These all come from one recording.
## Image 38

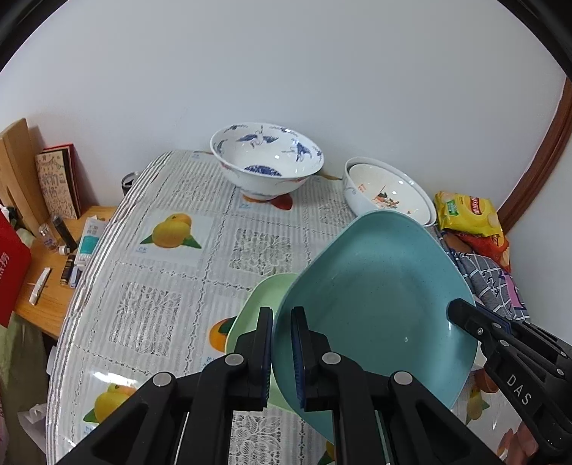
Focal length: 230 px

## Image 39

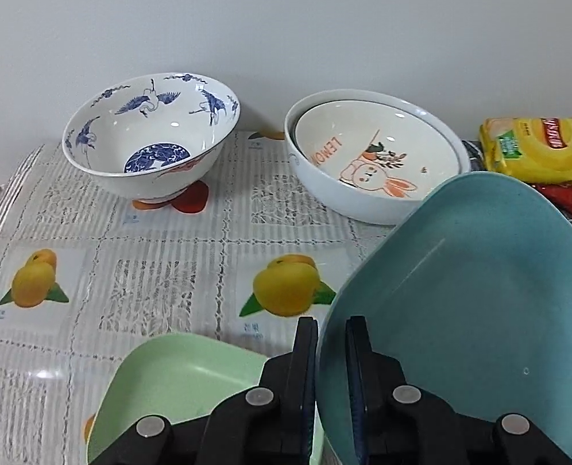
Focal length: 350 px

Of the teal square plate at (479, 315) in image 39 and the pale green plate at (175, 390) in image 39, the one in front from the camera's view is the teal square plate.
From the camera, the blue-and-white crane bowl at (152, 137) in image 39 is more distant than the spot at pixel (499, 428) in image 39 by 323 mm.
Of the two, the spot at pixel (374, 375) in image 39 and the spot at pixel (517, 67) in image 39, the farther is the spot at pixel (517, 67) in image 39.
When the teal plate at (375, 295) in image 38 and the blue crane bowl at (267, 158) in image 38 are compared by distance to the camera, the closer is the teal plate.
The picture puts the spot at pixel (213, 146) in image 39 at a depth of 284 mm.
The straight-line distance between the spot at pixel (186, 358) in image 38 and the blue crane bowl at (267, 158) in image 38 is 356 mm.
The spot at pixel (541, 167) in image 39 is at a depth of 348 mm.
